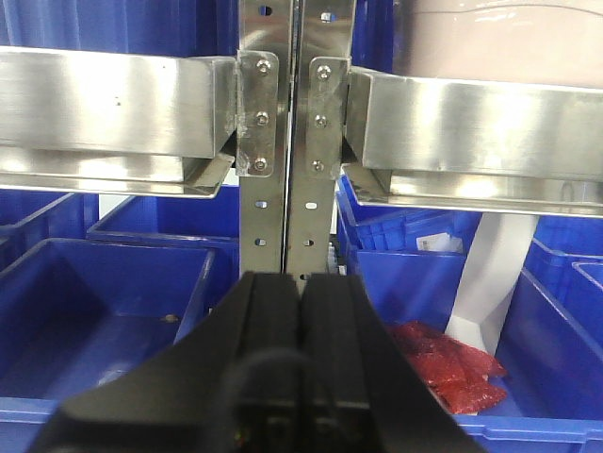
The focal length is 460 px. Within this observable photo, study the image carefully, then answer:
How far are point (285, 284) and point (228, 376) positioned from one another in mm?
38

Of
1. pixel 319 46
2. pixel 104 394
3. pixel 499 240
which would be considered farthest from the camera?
pixel 499 240

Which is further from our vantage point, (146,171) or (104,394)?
(146,171)

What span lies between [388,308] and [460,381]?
204 millimetres

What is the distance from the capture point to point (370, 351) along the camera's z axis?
84mm

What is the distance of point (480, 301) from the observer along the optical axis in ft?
3.08

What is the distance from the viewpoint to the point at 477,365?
0.89 meters

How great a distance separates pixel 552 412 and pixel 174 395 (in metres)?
0.96

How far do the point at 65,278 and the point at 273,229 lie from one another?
0.68 meters

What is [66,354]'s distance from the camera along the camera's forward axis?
2.857ft

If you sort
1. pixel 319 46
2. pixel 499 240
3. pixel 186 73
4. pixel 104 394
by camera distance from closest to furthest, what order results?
1. pixel 104 394
2. pixel 186 73
3. pixel 319 46
4. pixel 499 240

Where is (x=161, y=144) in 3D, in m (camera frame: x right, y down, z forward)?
(-0.092, -0.044, 0.338)

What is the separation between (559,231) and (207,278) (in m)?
0.82

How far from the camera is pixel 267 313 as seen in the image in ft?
0.32

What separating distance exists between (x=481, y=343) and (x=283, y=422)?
1.00 meters

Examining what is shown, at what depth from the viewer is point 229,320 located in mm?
92

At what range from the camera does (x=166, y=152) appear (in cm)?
34.3

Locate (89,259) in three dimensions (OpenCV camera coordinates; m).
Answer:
(-0.414, 0.111, 0.975)

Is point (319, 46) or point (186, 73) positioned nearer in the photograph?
point (186, 73)

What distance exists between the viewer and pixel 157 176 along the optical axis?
400mm

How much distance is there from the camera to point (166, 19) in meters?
0.56

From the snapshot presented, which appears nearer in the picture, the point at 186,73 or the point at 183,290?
the point at 186,73

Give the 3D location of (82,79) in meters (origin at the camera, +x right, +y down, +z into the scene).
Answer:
(-0.139, -0.085, 0.317)
